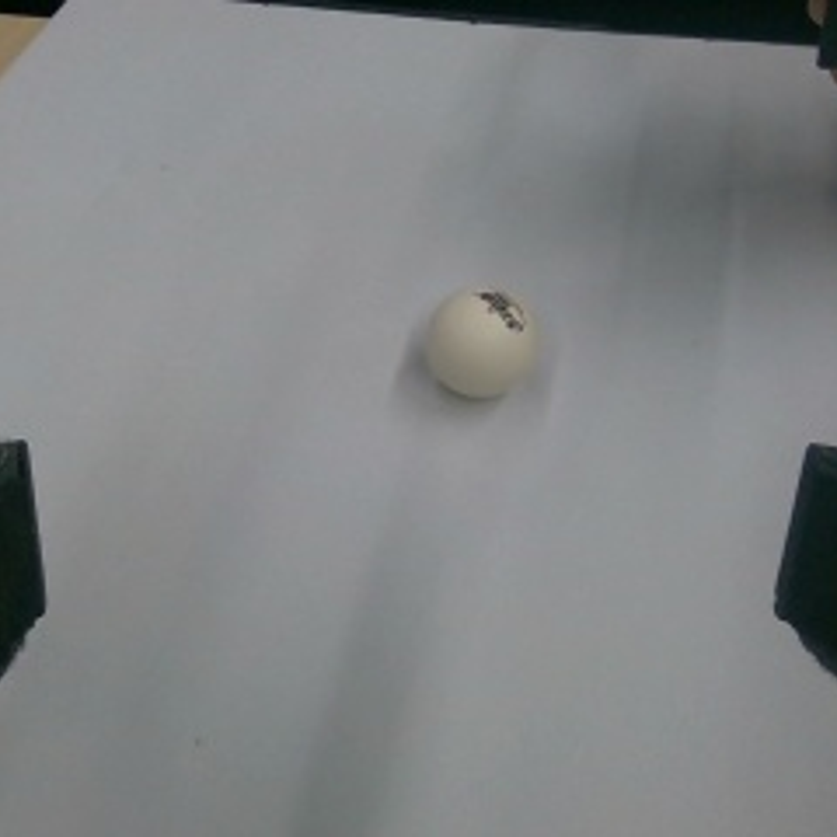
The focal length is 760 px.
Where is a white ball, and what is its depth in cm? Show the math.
Pixel: (483, 326)
Edge pixels: (427, 343), (535, 343)
Span in the image = 535 - 427 = 108 px
Actual span ≈ 3.8 cm
Distance from the camera = focal length · actual span / span in the image = 760 · 3.8 / 108 = 26.7 cm
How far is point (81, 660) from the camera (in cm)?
24.9
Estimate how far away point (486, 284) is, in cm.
32.3
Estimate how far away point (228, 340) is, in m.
0.318
